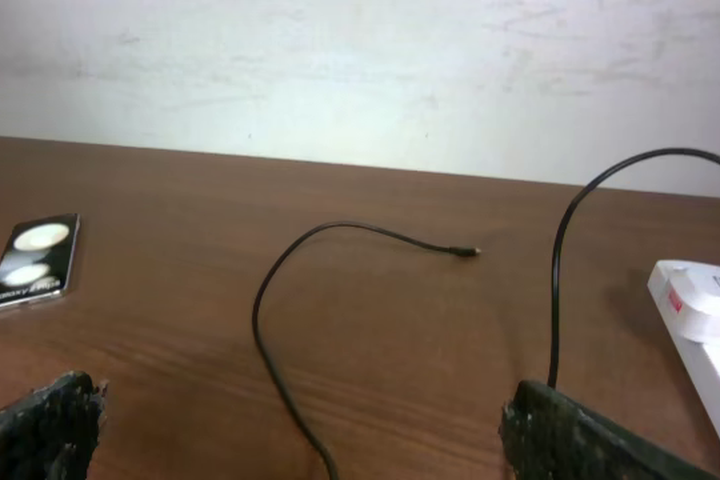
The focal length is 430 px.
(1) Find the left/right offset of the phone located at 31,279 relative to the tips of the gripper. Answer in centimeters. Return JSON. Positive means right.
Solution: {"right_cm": -27}
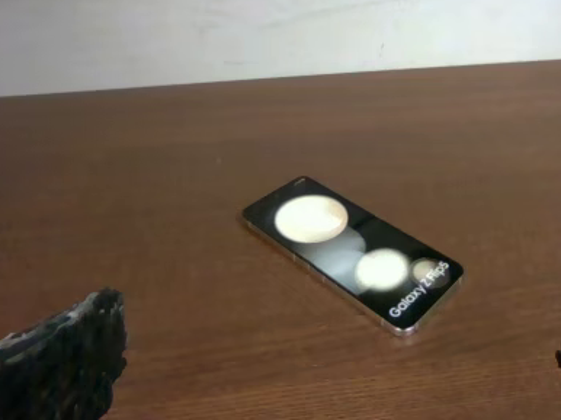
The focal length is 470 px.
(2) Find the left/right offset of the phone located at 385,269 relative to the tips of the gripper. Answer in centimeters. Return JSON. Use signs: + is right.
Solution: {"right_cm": 2}
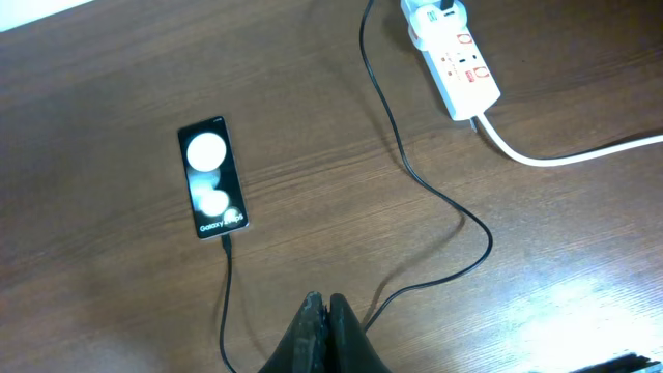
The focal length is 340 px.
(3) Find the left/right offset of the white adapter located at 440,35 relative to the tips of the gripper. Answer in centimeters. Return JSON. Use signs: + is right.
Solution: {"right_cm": 14}
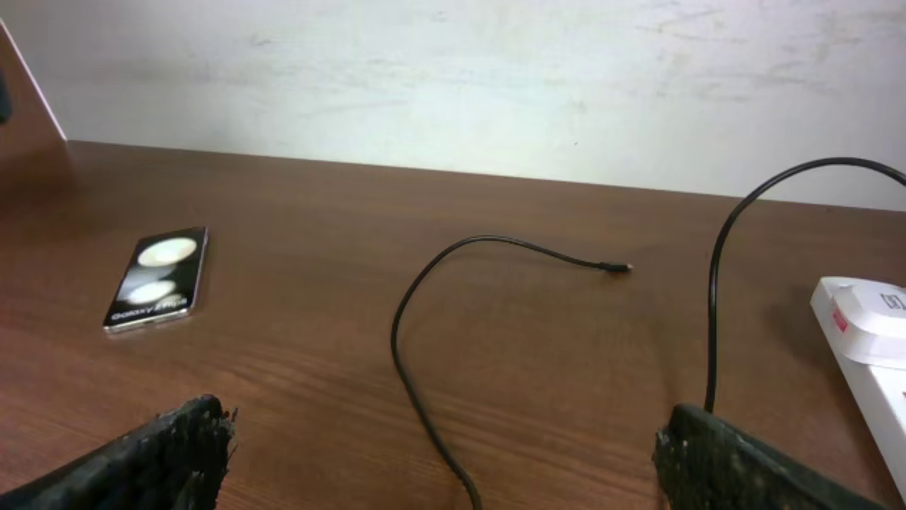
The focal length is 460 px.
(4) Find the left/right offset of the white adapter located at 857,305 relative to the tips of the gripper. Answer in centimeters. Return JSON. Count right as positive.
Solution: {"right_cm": 25}
